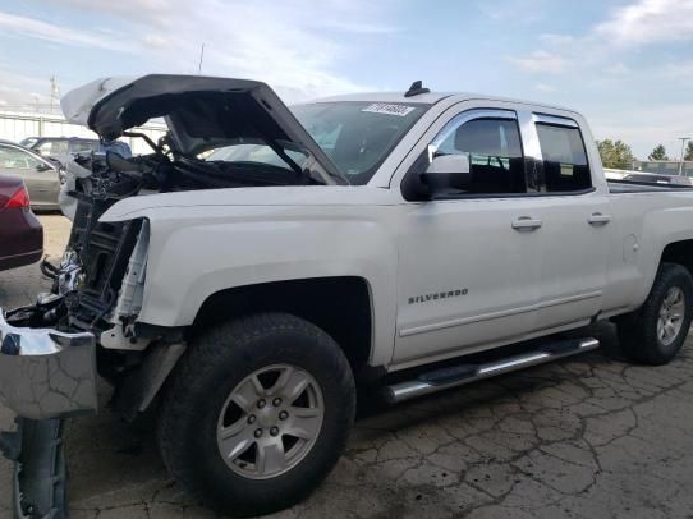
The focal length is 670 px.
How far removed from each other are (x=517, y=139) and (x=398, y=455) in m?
2.04

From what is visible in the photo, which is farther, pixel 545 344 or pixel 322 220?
pixel 545 344

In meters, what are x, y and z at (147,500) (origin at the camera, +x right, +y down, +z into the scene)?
(-0.92, 1.11, 3.07)

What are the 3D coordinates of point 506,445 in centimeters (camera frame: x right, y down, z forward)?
(94, 109, 386)

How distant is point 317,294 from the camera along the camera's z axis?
129 inches

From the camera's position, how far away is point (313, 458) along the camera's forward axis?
3.04 metres

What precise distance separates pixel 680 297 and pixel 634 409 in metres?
1.48

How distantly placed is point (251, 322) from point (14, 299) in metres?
4.72

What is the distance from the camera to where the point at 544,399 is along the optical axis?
15.2ft

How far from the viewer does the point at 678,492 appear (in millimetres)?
3392

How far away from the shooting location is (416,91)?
13.5ft

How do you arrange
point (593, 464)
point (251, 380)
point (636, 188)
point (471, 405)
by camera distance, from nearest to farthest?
point (251, 380) < point (593, 464) < point (471, 405) < point (636, 188)

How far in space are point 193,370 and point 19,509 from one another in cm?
87

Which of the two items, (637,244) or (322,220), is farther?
(637,244)

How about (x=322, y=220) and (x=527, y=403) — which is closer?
(x=322, y=220)

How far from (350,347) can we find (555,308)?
5.13ft

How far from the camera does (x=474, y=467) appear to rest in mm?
3553

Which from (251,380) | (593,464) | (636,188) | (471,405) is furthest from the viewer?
(636,188)

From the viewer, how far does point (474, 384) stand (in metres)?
4.91

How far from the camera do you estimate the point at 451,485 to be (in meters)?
3.35

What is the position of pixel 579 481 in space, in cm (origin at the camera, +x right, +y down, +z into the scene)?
(123, 117, 346)

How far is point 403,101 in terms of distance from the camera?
3.97 m

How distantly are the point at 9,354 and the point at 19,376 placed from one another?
9cm
